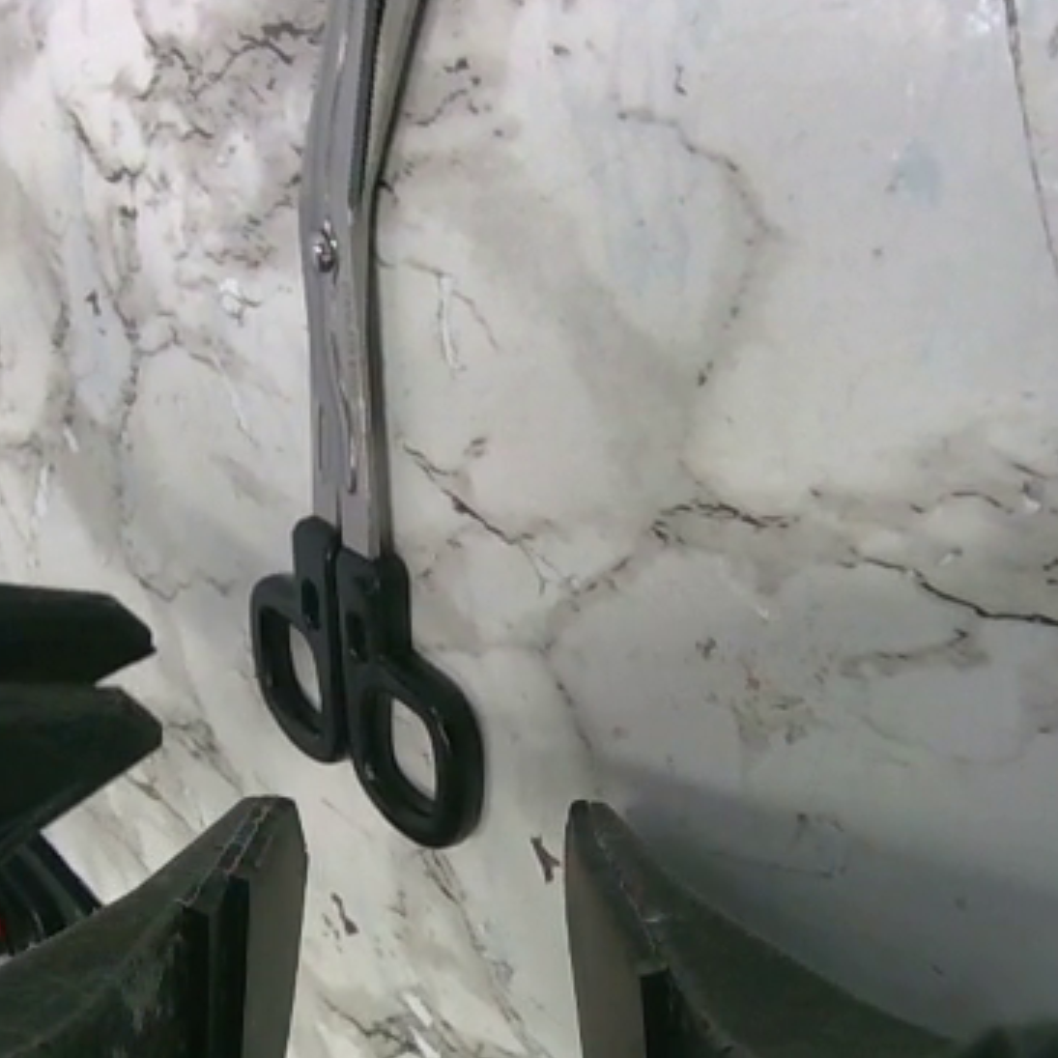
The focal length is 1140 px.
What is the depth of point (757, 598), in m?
0.12
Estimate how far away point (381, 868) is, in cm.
21.4
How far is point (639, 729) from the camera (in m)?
0.14
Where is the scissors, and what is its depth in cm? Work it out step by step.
Position in the image: (343, 598)
Endpoints: (321, 52), (375, 803)
Apparent size = √((375 - 321)² + (803 - 52)²) = 753 px
Actual size ≈ 11.3 cm
Depth = focal length · actual size / apparent size = 1140 · 11.3 / 753 = 17.1 cm
